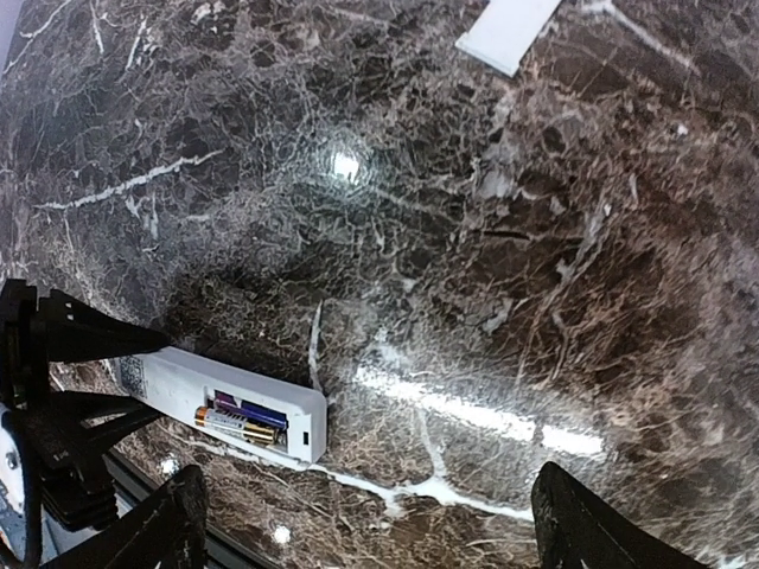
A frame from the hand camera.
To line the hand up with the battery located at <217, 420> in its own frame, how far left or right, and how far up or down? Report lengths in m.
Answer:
left: 0.073; down: 0.049
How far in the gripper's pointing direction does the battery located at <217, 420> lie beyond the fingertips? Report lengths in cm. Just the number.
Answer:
7.2
